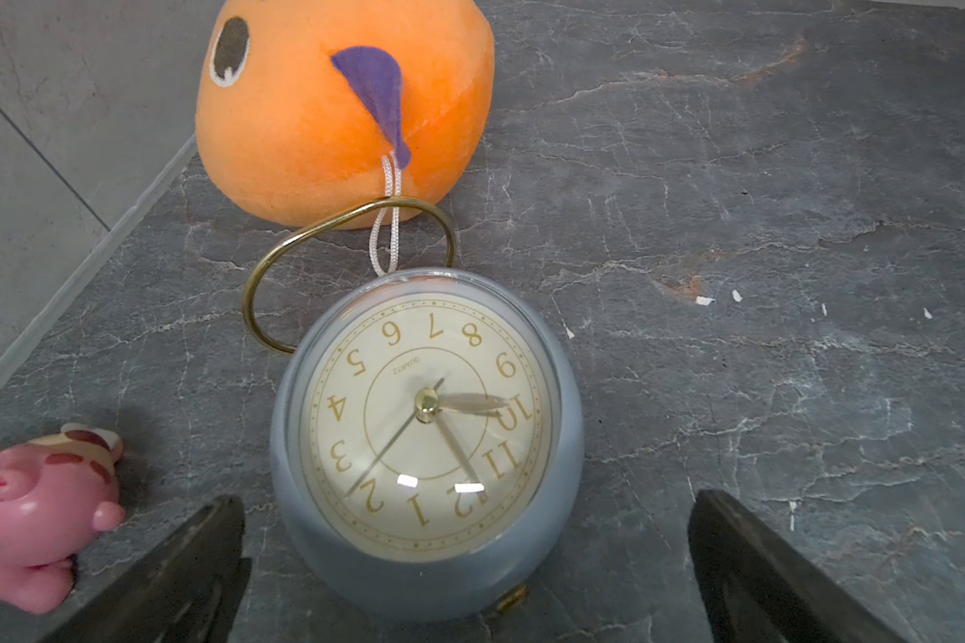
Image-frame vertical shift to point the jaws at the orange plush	up
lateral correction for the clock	left
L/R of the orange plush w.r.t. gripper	left
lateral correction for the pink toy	left
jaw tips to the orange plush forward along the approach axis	9.0 cm
